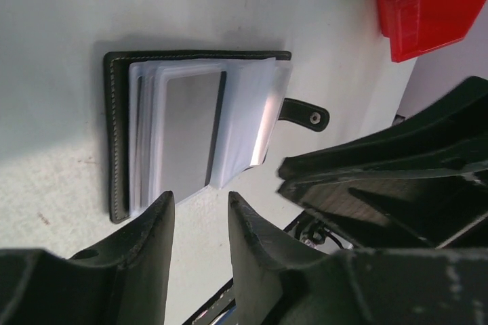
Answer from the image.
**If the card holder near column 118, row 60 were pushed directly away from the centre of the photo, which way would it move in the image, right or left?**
left

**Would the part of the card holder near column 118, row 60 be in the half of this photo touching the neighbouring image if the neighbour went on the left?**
yes

